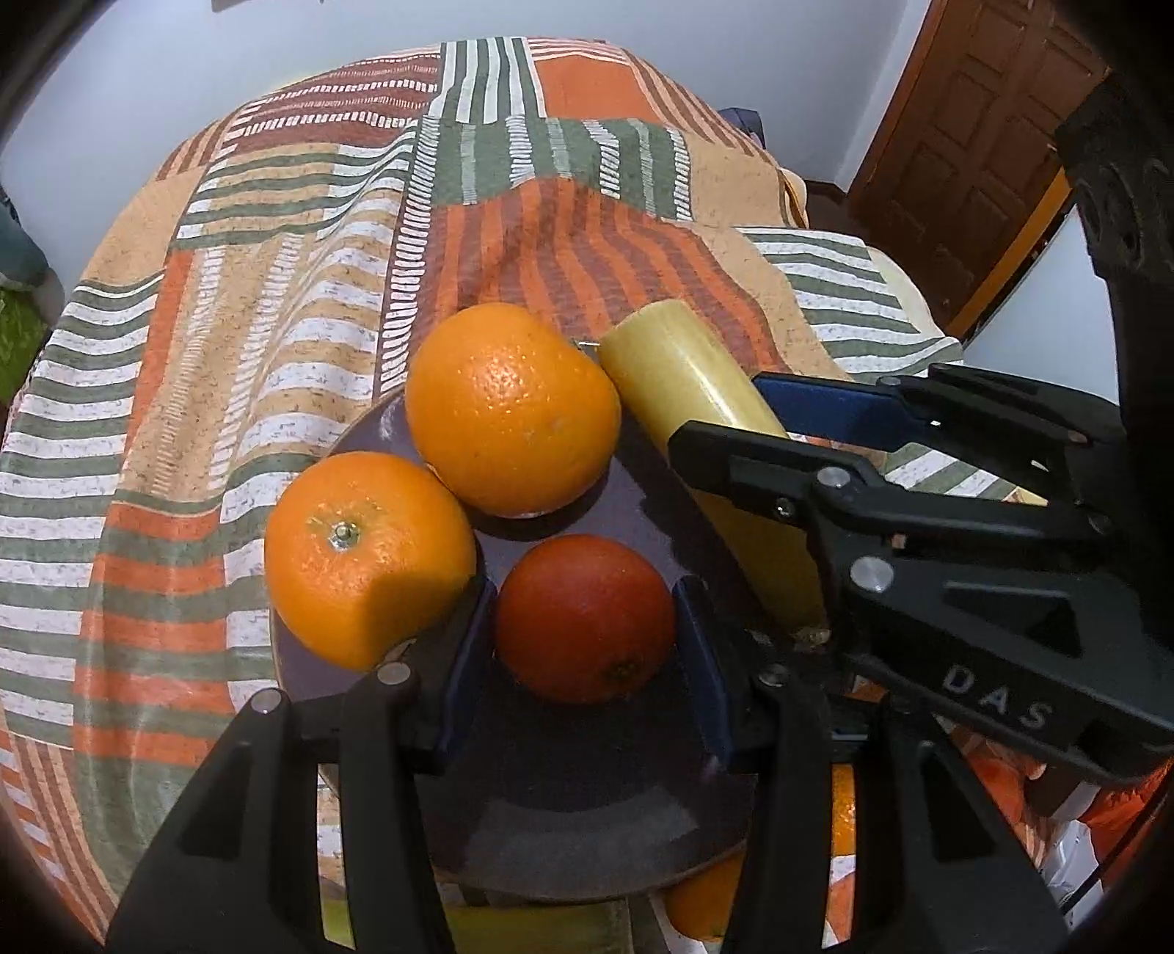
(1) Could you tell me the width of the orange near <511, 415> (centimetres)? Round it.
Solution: The orange near <511, 415>: about 6 centimetres.
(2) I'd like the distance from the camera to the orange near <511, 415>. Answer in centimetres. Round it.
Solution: Depth: 11 centimetres.
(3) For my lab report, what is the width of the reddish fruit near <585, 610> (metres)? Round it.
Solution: Around 0.04 metres across.
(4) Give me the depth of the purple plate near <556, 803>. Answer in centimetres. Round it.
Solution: Around 11 centimetres.
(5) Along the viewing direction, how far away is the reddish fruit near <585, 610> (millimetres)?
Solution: Looks like 96 millimetres.
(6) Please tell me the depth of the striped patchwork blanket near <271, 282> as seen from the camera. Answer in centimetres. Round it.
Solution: About 20 centimetres.
